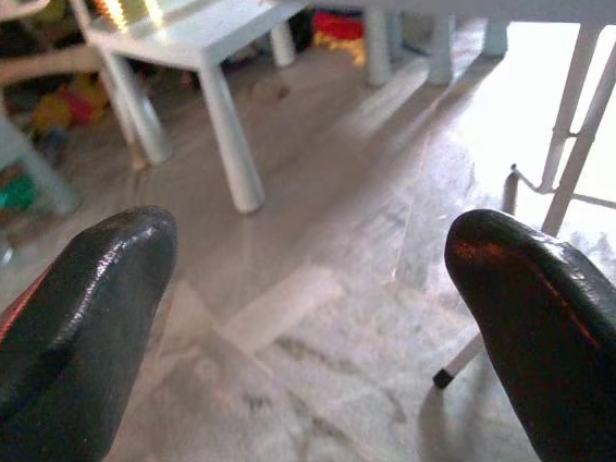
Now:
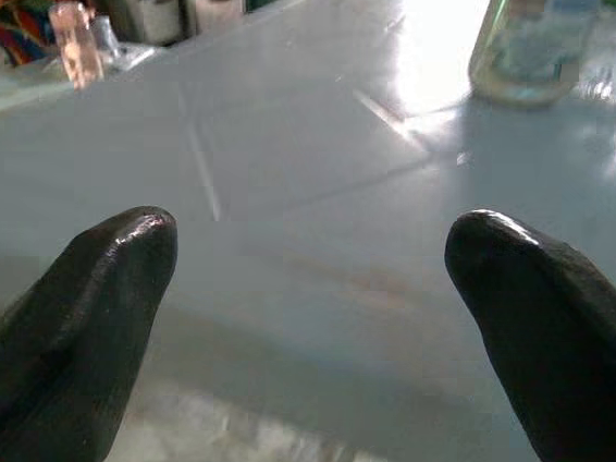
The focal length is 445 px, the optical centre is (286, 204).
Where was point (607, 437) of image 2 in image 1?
on the gripper
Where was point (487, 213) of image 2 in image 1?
on the gripper
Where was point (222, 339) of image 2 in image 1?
out of view
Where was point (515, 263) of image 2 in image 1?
on the gripper
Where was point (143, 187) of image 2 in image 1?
out of view
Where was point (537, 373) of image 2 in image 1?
on the gripper
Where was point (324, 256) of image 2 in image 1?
out of view
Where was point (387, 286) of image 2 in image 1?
out of view
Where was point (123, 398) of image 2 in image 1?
on the gripper
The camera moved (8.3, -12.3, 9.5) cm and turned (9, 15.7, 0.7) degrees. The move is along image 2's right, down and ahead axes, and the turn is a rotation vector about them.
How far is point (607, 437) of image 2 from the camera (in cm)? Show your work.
Same point in image 1: it moves with the camera, so can't triangulate
Estimated depth ≈ 6.0 cm
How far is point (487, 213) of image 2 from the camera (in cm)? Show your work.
Same point in image 1: it moves with the camera, so can't triangulate
Estimated depth ≈ 9.4 cm
